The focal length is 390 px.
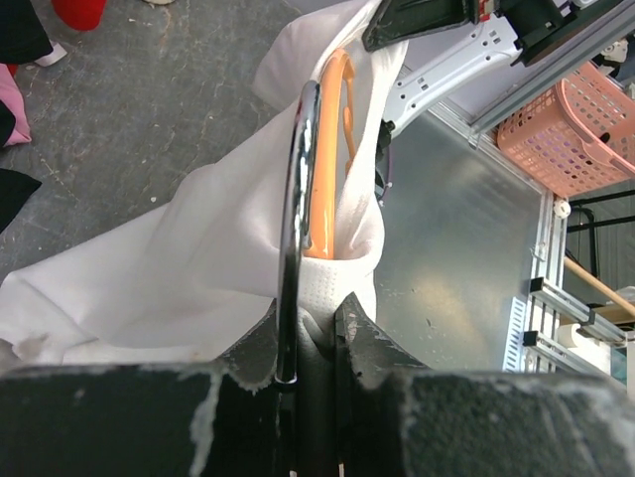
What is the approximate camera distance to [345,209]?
14.8 cm

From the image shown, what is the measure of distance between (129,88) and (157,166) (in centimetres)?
12.3

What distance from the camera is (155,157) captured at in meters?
0.523

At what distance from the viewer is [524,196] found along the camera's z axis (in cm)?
84.1

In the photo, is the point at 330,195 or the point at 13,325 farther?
the point at 13,325

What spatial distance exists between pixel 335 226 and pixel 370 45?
230 mm

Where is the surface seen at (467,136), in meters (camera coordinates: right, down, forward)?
(0.306, -0.215, 0.819)

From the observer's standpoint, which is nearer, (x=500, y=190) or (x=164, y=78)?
(x=164, y=78)

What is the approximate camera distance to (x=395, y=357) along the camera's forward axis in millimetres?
78

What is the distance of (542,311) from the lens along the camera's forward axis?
0.751 meters

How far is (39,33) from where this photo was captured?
1.117 feet

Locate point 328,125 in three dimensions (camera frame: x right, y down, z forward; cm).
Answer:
(0.2, -4.5, 15.4)

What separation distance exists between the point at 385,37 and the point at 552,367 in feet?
2.236

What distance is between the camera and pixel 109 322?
39.5 cm

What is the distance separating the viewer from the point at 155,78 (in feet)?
1.831

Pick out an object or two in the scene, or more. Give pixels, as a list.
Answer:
- hanger (327, 169)

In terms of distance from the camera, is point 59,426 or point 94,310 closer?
point 59,426

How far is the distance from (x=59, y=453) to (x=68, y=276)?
1.490 ft
